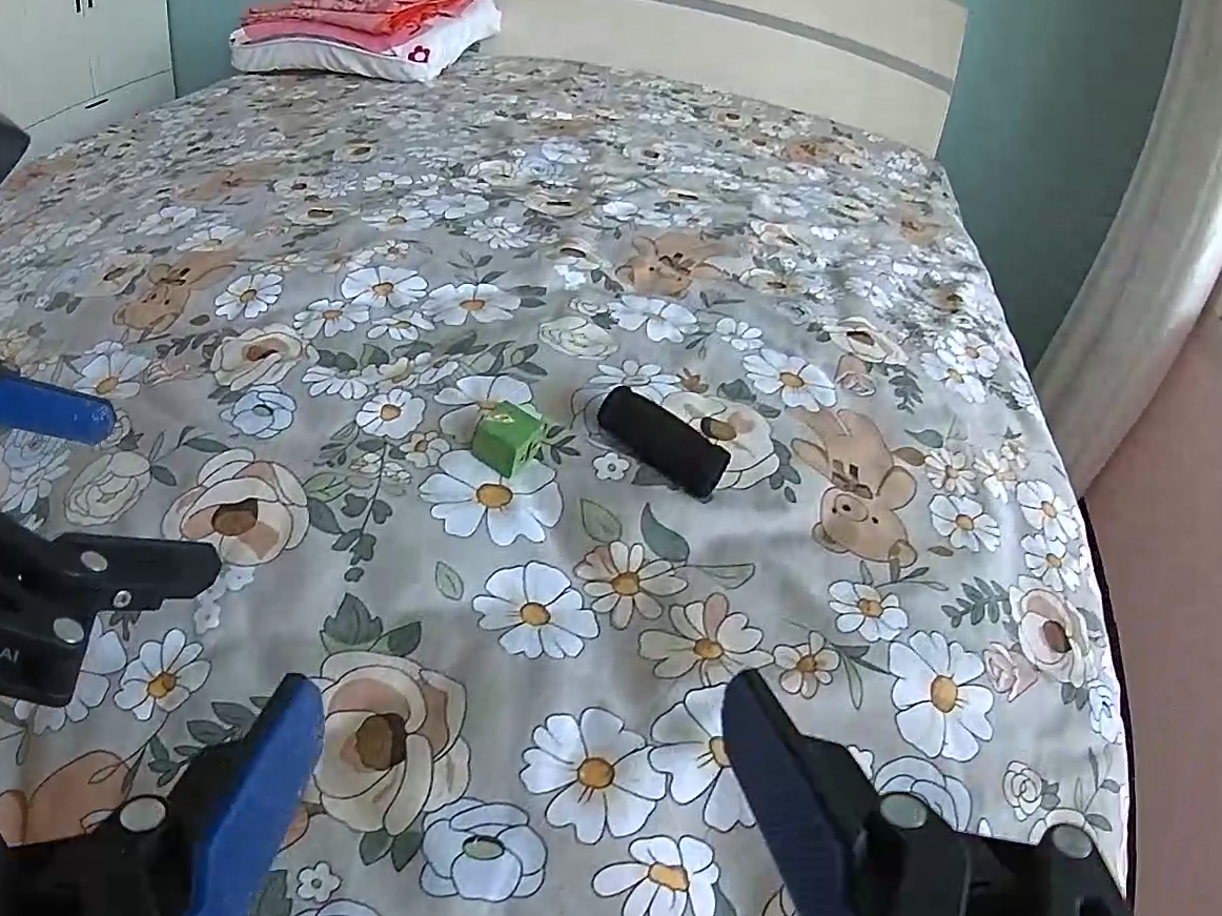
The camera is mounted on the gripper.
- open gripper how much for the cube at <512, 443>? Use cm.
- That'd be about 3.9 cm.
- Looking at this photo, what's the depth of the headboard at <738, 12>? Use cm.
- The camera is 113.1 cm from the headboard at <738, 12>.
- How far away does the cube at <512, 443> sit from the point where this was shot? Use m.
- I'd estimate 0.375 m.
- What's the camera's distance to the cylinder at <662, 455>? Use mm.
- Depth: 386 mm.
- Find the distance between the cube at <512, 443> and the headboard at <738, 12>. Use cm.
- Straight line: 150.4 cm.
